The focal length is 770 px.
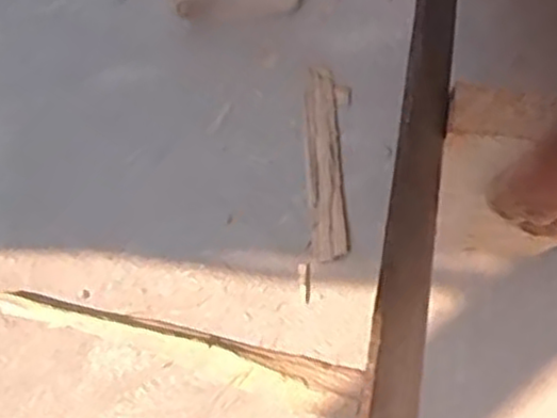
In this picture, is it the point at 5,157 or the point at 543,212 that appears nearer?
the point at 543,212

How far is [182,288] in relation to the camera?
1.432 ft

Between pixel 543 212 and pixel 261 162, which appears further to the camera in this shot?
pixel 261 162

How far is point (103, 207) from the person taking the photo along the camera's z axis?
0.452m

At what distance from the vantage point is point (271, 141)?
43.5cm

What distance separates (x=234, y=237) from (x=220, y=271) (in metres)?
0.020

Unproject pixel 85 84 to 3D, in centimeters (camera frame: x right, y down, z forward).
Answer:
(-11.1, -7.3, 46.0)

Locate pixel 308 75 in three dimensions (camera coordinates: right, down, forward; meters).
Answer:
(0.017, -0.077, 0.437)

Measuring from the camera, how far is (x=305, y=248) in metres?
0.425

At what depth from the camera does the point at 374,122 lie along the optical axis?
1.411 feet

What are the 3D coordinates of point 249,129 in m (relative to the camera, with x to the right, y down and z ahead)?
(-0.016, -0.045, 0.440)

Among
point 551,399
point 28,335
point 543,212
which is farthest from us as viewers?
point 28,335

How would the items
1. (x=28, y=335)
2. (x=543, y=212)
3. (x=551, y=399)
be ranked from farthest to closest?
1. (x=28, y=335)
2. (x=551, y=399)
3. (x=543, y=212)

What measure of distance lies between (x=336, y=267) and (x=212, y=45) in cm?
14.8

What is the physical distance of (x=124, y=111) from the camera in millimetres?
455

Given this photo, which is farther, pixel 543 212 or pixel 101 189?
pixel 101 189

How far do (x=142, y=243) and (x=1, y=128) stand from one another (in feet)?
0.355

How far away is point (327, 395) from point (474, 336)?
0.279 ft

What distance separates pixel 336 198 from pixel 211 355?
4.12 inches

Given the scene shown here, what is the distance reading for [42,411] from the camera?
444 millimetres

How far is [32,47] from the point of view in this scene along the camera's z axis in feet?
1.537

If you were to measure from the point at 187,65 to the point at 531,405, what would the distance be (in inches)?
10.64

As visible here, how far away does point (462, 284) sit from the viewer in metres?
0.413
